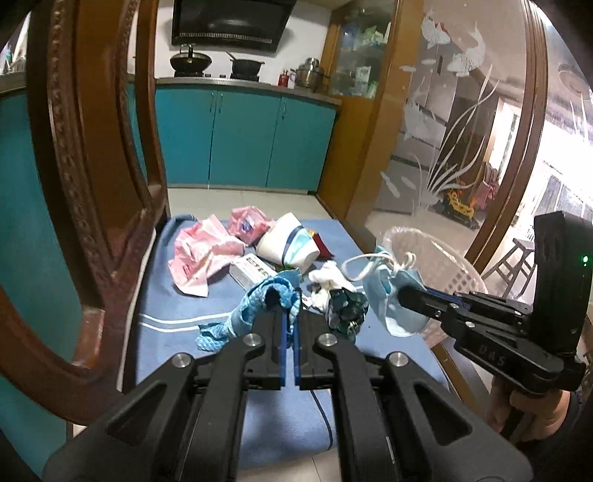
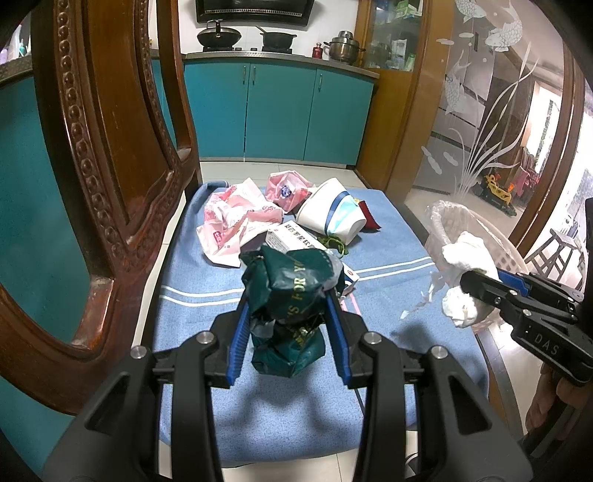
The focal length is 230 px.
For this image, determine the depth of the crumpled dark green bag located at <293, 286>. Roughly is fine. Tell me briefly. 9 centimetres, roughly.
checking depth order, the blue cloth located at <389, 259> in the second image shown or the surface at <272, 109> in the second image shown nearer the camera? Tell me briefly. Looks like the blue cloth located at <389, 259> in the second image shown.
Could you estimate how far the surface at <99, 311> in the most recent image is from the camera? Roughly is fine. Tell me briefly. Its depth is about 11 centimetres.
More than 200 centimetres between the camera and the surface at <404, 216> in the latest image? No
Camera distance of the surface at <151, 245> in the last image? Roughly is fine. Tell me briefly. The surface at <151, 245> in the last image sits about 19 centimetres away.
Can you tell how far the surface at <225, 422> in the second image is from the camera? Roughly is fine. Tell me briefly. Approximately 14 centimetres.
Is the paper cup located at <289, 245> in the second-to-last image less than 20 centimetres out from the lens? No
